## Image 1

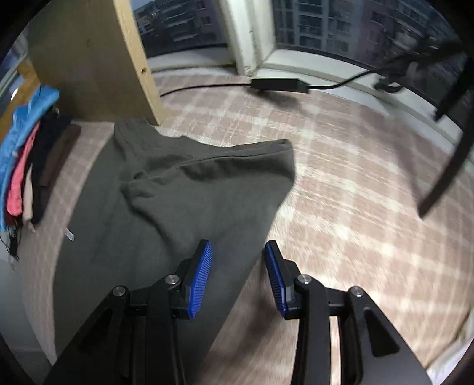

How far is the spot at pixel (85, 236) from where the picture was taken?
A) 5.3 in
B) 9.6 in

A) 5.3 in

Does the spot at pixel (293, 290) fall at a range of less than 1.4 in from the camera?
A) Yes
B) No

B) No

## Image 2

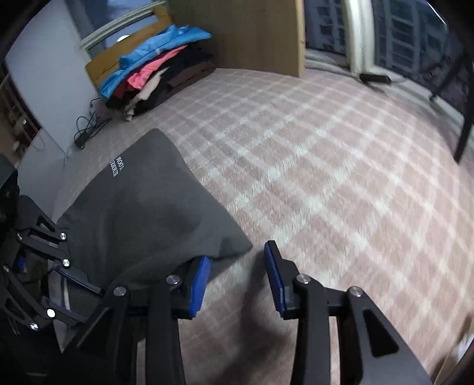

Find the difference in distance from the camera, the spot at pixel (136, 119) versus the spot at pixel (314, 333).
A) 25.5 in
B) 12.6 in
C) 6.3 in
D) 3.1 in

B) 12.6 in

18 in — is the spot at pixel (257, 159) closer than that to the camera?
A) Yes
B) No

A) Yes

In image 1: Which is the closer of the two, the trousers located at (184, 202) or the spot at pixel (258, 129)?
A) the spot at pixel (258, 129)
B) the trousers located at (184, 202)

B) the trousers located at (184, 202)

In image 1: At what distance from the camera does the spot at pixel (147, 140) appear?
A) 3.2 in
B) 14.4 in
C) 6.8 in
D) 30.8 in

C) 6.8 in

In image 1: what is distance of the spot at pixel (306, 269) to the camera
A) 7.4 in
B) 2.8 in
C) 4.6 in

C) 4.6 in

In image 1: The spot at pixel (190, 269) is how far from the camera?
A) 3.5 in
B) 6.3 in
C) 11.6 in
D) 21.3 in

A) 3.5 in

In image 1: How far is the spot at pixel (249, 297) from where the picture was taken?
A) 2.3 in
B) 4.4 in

B) 4.4 in

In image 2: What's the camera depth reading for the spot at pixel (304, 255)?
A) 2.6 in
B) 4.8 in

B) 4.8 in

